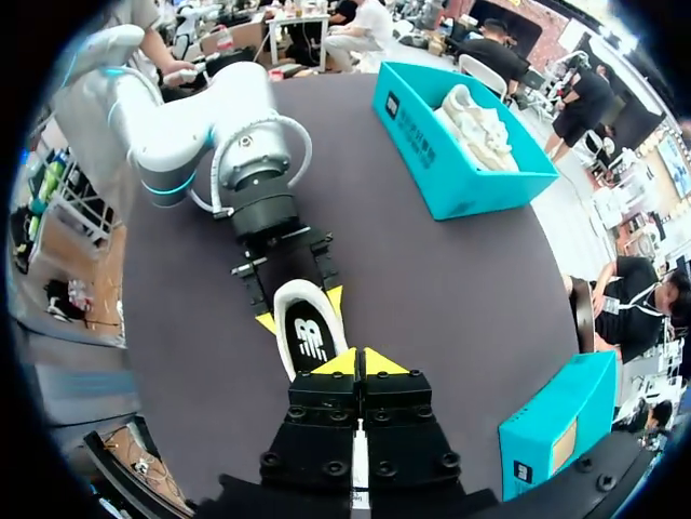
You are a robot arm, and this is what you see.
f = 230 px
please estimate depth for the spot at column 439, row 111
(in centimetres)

47 centimetres

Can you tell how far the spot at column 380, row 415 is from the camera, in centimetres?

7 centimetres

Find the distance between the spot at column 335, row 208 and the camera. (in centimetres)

37 centimetres

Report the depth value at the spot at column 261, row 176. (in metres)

0.22 metres

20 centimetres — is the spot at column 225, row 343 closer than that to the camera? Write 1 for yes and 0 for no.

0

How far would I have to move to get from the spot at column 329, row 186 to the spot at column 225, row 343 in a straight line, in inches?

12 inches

